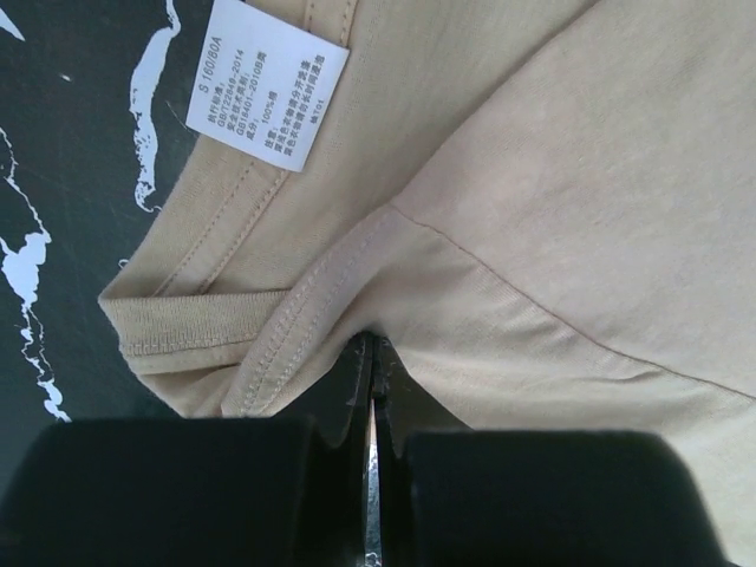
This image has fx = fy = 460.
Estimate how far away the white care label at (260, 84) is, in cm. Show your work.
Physical size ≈ 3.2 cm
Opposite edges: (201, 60), (325, 110)
Size in pixels = √((325 - 201)² + (110 - 60)²) = 134 px
Distance from the camera = focal length · physical size / size in pixels = 460 · 3.2 / 134 = 11.0 cm
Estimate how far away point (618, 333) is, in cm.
14.6
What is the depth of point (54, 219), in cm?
13.2
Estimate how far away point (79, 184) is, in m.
0.13
